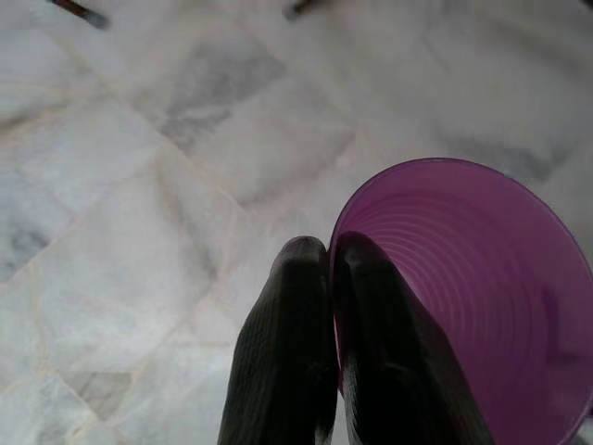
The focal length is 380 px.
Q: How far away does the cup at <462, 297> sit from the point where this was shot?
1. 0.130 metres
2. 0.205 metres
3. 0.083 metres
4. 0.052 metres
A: 1.
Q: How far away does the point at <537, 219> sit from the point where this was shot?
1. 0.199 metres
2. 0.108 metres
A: 2.
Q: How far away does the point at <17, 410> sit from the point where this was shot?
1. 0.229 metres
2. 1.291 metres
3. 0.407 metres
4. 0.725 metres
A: 4.
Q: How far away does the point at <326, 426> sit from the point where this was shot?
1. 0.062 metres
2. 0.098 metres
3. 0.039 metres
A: 1.
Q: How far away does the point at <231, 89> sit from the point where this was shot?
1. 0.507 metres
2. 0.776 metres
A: 2.
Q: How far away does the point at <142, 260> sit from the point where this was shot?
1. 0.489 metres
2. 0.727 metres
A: 2.
